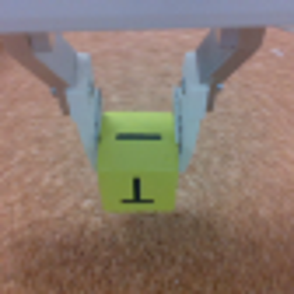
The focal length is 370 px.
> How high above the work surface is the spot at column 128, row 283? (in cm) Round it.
0 cm
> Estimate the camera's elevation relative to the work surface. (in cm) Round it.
20 cm
